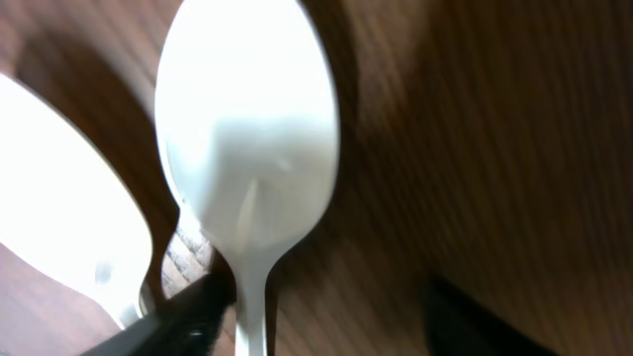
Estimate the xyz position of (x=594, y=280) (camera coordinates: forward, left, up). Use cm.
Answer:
(9.5, -8.2, -3.0)

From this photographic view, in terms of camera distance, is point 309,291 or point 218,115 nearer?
point 218,115

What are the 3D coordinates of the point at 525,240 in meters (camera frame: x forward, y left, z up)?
(0.089, -0.058, -0.017)

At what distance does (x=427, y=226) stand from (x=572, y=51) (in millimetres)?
52

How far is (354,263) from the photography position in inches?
3.63

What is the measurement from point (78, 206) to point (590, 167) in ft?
0.42

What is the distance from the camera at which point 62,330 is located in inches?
4.07

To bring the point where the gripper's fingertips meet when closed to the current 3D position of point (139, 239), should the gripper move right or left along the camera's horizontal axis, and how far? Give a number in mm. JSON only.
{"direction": "left", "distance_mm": 45}

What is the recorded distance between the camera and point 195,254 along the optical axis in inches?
3.58

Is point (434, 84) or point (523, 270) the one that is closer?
point (434, 84)

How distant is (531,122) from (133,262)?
0.352 feet

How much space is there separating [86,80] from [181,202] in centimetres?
3.5

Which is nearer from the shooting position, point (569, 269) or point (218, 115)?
point (218, 115)

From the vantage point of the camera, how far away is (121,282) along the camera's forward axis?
8.8cm

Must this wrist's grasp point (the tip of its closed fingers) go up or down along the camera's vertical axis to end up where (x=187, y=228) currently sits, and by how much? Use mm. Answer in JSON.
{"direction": "up", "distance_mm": 20}

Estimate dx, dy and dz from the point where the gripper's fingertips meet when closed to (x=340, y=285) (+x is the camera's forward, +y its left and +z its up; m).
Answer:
(0.000, -0.007, 0.002)

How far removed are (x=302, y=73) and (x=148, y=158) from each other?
0.04 metres

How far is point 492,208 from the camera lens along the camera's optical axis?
0.280 feet

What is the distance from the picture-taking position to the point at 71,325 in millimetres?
102

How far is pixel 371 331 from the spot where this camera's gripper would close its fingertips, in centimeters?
2.5

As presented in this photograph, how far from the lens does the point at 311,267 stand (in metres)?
0.09

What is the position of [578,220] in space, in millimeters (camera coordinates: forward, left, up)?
(87, -71, -11)

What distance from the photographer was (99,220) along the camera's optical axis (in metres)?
0.08

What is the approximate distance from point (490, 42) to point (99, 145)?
3.71 inches

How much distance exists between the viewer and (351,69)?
72 mm
